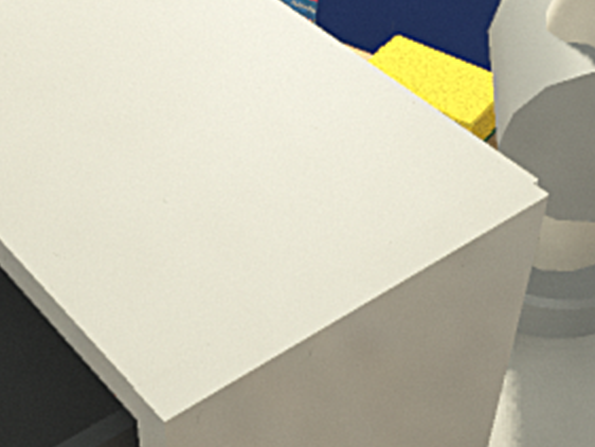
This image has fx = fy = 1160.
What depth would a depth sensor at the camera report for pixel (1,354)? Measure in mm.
460 millimetres
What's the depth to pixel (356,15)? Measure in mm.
1433 millimetres
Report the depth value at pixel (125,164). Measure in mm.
414 millimetres
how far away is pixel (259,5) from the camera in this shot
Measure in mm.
493 millimetres
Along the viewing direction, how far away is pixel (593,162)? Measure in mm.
655 millimetres
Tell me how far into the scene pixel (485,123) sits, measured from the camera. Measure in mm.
871 millimetres
